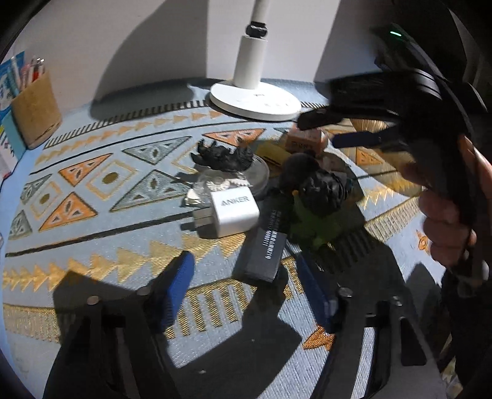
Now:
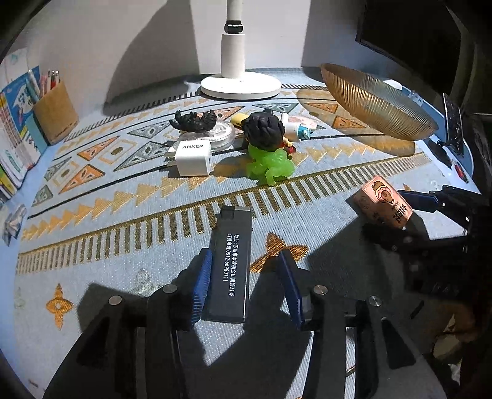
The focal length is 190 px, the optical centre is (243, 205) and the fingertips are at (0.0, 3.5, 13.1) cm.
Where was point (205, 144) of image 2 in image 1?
[249, 196]
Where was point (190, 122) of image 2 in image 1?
[218, 159]
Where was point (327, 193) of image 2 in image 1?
[363, 254]
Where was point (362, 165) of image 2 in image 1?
[386, 213]
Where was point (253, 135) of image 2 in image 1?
[315, 203]
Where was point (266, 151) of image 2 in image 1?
[318, 215]
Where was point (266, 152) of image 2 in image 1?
[318, 216]
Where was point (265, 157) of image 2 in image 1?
[316, 222]
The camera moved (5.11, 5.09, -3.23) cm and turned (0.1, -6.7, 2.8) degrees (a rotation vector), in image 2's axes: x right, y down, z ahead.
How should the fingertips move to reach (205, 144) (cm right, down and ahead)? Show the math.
In image 1: (249, 196)
Lens distortion: small
With the camera's turn undone = (249, 196) rotated by (-0.1, 6.7, -2.8) degrees = (271, 195)
Parallax in x = 271 - 205 = 66 px
Pixels from centre = 271 - 243 = 28 px
Depth = (focal length × move right - pixels from centre × move ahead) / parallax = (190 × 5.11 - 28 × (-3.23)) / 66 = (970.9 - (-90.44)) / 66 = 1061.34 / 66 = 16.1 cm
Right of the camera ≈ -3.4 cm
Down from the camera ≈ -5.5 cm
Offset = (right, down, depth) - fingertips = (-3.4, -5.5, 16.1) - (0.0, 3.5, 13.1) = (-3.4, -9.0, 3.0) cm
Between the fingers? no
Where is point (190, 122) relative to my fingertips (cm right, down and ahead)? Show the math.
In image 1: (218, 159)
Lens distortion: too large to triangulate
Depth ≈ 17.7 cm
Right of the camera ≈ -5.5 cm
Down from the camera ≈ -8.6 cm
Offset = (right, down, depth) - fingertips = (-5.5, -8.6, 17.7) - (0.0, 3.5, 13.1) = (-5.5, -12.1, 4.6) cm
Between the fingers? no
